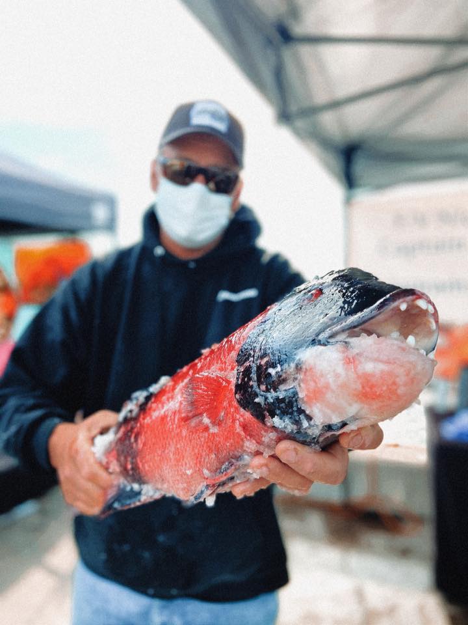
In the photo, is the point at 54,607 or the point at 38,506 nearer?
the point at 54,607

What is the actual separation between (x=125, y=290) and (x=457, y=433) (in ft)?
10.3

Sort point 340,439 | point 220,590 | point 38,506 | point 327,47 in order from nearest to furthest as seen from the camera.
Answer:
1. point 340,439
2. point 220,590
3. point 327,47
4. point 38,506

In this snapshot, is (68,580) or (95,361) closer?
(95,361)

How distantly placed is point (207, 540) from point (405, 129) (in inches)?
187

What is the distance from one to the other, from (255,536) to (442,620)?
2.64 metres

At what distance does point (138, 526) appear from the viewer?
4.34 ft

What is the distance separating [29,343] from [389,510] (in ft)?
13.9

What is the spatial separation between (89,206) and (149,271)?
382 centimetres

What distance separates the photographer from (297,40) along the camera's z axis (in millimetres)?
2436

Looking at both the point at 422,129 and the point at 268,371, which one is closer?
the point at 268,371

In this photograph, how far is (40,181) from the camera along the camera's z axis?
4.19 meters

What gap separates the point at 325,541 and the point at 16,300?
406 cm

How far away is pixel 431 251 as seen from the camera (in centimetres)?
150

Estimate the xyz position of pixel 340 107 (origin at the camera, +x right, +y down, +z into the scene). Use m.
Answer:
(0.93, -1.79, 3.40)

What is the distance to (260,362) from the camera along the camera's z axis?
671 mm

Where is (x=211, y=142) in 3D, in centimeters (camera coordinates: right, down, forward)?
(-7, -55, 125)

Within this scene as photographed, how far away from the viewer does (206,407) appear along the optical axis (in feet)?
2.64

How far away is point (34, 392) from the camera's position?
4.41 ft

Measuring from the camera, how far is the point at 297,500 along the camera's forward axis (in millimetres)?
4422

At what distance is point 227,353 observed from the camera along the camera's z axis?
79 centimetres

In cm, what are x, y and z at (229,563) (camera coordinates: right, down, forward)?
(-1, 83, 128)

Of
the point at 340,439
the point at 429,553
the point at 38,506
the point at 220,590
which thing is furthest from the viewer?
the point at 38,506
